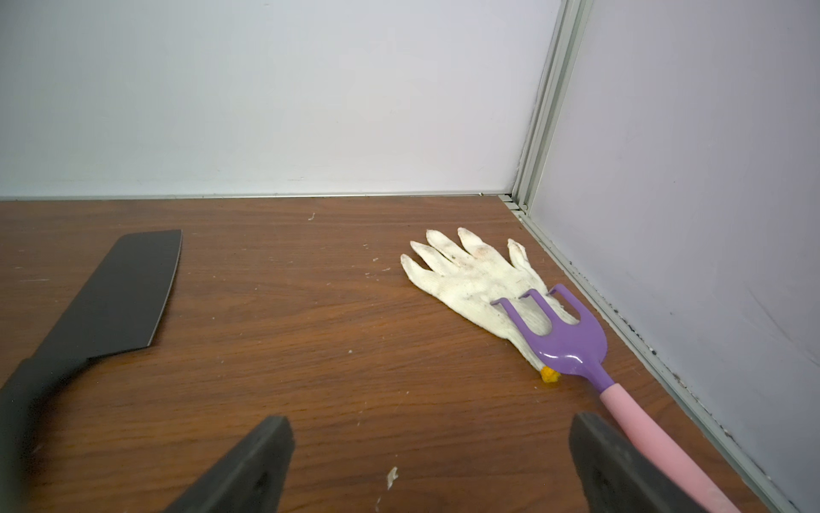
The knife blade at (x=120, y=293) lies roughly 32.5 centimeters from the fingertips.
